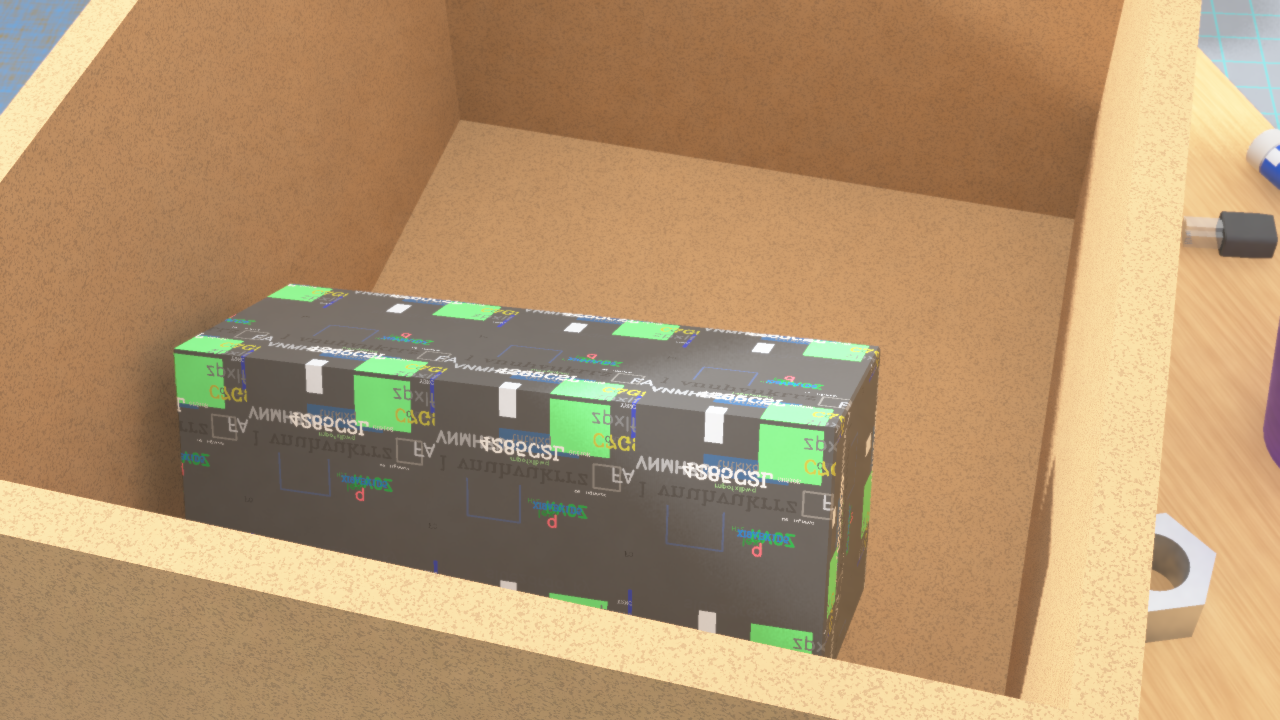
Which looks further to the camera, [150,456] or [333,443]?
[150,456]

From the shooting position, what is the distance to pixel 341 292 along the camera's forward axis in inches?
22.56

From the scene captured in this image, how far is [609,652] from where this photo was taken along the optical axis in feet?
1.112

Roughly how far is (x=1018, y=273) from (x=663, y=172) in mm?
159

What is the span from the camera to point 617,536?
0.490m

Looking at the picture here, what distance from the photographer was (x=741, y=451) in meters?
0.472

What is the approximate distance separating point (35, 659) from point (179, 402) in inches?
5.13

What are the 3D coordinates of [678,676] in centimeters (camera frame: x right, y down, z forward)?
(0.7, 6.1, 33.5)

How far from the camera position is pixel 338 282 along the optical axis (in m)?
0.672

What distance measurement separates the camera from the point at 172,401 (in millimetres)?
551

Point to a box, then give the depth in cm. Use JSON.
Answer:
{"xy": [545, 454], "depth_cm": 48.9}

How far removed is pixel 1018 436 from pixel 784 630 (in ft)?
0.662

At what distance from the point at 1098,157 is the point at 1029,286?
95mm

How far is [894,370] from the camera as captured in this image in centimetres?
67.5

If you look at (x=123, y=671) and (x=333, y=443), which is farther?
(x=333, y=443)

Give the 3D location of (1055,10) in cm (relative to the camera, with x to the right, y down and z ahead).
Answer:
(15.8, -13.3, 65.7)

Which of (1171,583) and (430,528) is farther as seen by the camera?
(1171,583)

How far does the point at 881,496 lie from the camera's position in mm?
634
